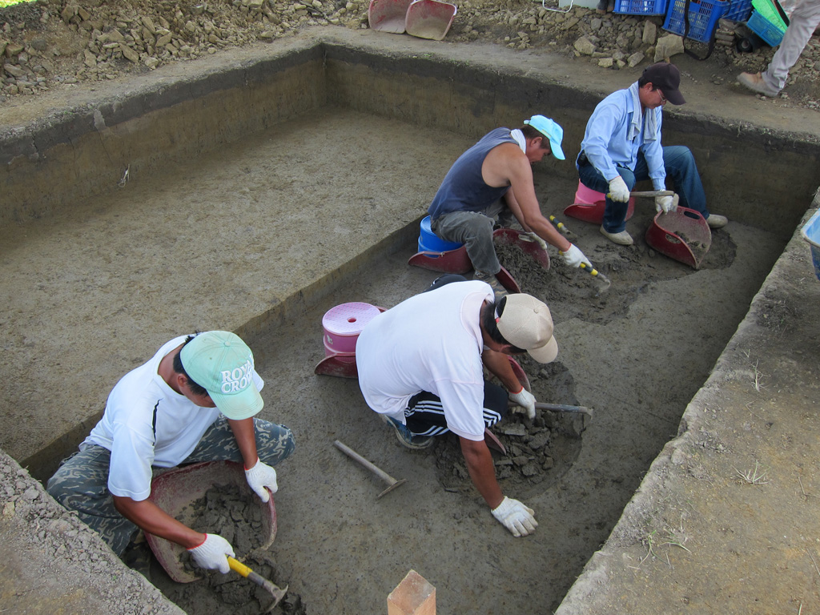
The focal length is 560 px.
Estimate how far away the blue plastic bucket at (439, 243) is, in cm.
407.8
